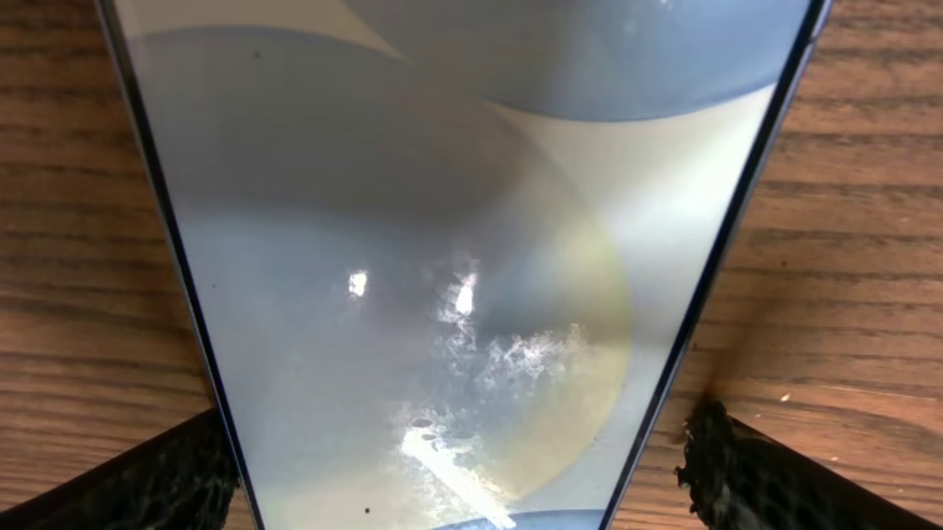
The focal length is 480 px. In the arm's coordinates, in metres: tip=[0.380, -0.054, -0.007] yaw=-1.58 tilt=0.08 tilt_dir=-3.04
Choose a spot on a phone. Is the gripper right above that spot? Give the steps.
Phone: at (453, 171)
Spot straight below the gripper: (467, 435)
Gap right in the image ≈ -0.003 m
Gap up in the image ≈ 0.055 m
Image right, in the arm's axes = (cos(yaw), sin(yaw)) = (cos(-1.58), sin(-1.58)) = (-0.009, -1.000)
Image up, in the arm's axes = (-sin(yaw), cos(yaw)) = (1.000, -0.009)
Move = gap right × image right + gap up × image up = -0.003 × (-0.009, -1.000) + 0.055 × (1.000, -0.009) = (0.055, 0.003) m
New position = tip + move = (0.380, -0.054) + (0.055, 0.003) = (0.435, -0.051) m
Length of the move = √(0.055² + 0.003²) = 0.055 m
Lined up (within 0.02 m)? 0.055 ≥ 0.02, so no
